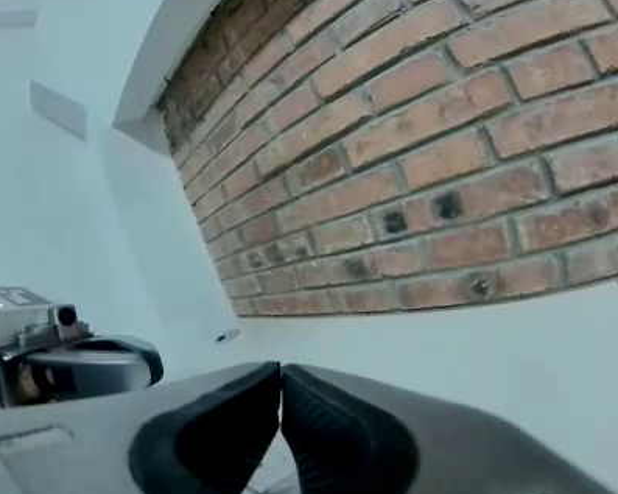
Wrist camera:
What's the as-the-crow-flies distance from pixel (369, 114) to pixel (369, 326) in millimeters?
337 millimeters
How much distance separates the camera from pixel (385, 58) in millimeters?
279 millimeters
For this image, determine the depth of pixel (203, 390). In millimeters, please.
70 millimeters
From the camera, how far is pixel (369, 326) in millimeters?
395 millimeters
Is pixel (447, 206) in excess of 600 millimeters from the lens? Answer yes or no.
no
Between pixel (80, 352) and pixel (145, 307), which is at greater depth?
pixel (145, 307)
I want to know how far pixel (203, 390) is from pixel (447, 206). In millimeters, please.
342 millimeters
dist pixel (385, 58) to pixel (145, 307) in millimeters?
721 millimeters
